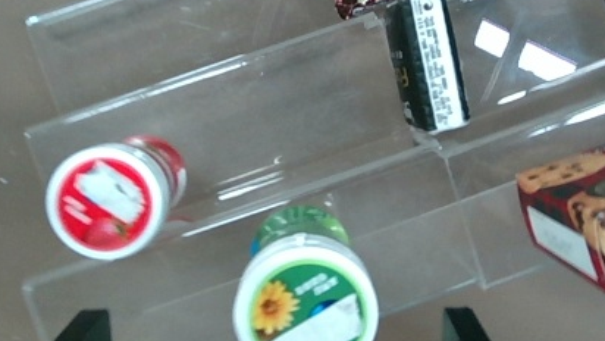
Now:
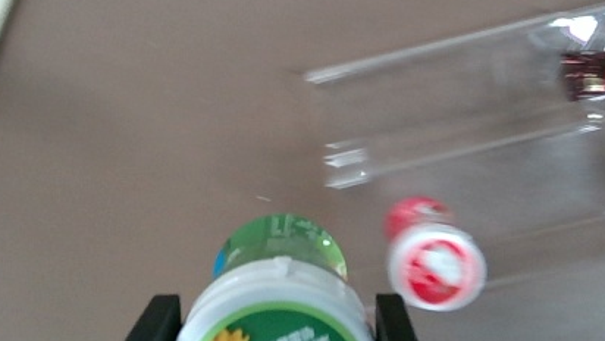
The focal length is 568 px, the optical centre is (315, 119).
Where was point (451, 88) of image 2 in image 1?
[213, 23]
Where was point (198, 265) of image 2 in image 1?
out of view
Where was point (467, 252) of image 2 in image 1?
[141, 172]
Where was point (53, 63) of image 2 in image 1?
out of view
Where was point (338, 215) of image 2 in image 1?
hidden
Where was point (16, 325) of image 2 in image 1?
out of view
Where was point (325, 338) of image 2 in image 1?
moved
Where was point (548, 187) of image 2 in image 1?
[343, 131]
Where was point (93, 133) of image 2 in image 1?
out of view
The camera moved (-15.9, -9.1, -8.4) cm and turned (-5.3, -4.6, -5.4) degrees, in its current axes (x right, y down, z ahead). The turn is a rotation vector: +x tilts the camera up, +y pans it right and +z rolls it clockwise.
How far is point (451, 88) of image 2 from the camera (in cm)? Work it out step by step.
Same point in image 1: (213, 23)
Lens distortion: small
With the camera's turn undone = (213, 23) rotated by (5.3, 4.6, 5.4) degrees = (270, -38)
Parallax in x = 270 - 451 = -181 px
Pixels from centre = 270 - 315 = -45 px
Depth = (focal length · move right - pixels from centre · move ahead) / parallax = (568 · (-15.9) - (-45) · (-8.4)) / (-181) = (-9031.2 - 378) / (-181) = -9409.2 / (-181) = 52.0 cm
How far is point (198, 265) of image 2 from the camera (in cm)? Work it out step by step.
Same point in image 1: out of view, so can't triangulate
Estimated depth ≈ 55.0 cm
